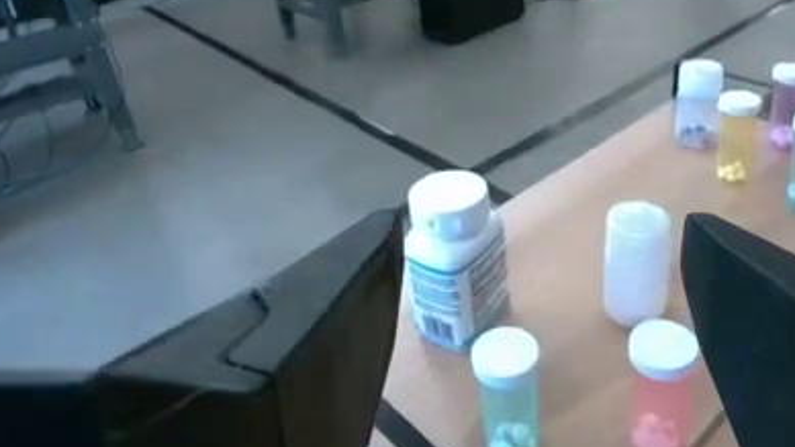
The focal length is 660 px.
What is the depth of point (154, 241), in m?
2.157
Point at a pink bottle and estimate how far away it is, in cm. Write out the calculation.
Position in the image: (661, 345)
Opposite edges: (634, 394), (691, 394)
Span in the image = 691 - 634 = 57 px
Real span ≈ 2.2 cm
Depth = focal length * real span / span in the image = 660 * 2.2 / 57 = 25.5 cm
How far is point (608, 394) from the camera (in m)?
0.311
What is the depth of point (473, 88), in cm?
308.6
